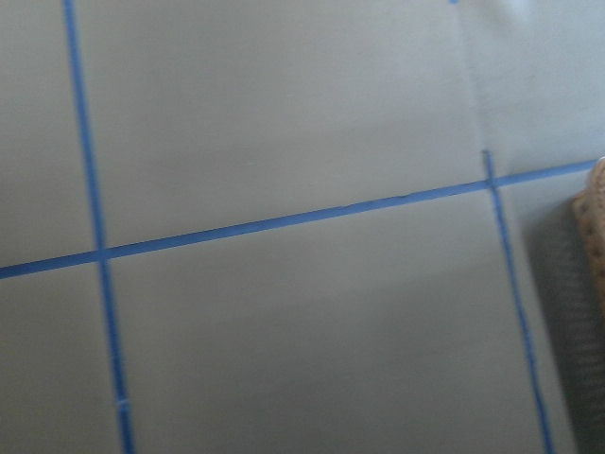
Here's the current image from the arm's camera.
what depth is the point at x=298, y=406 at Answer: about 16.5 in
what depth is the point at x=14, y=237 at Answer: about 15.6 in
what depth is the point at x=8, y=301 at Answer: about 15.3 in
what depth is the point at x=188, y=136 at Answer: about 17.0 in
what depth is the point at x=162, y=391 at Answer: about 15.8 in
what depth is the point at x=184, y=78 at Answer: about 17.3 in
